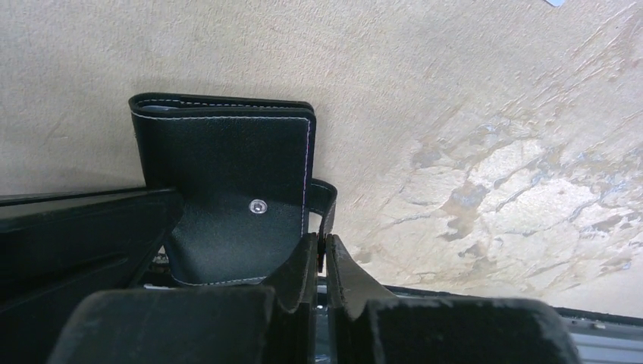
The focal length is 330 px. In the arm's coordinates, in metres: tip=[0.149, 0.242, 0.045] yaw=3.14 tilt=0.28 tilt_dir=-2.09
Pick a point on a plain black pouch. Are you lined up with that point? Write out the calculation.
Plain black pouch: at (226, 147)
Going straight down, the gripper lands at: (315, 206)
Offset right in the picture: about -0.039 m
Offset up in the picture: about 0.039 m
Picture right, in the arm's axes = (cos(yaw), sin(yaw)) = (cos(3.14), sin(3.14)) = (-1.000, 0.002)
Picture up, in the arm's axes = (-sin(yaw), cos(yaw)) = (-0.002, -1.000)
Move = offset right * picture right + offset up * picture up = -0.039 * (-1.000, 0.002) + 0.039 * (-0.002, -1.000) = (0.039, -0.039) m
Goal = tip + move = (0.149, 0.242) + (0.039, -0.039) = (0.188, 0.203) m
Distance to move = sqrt(0.039^2 + (-0.039)^2) = 0.055 m
Lined up (within 0.02 m)? 0.055 >= 0.02, so no
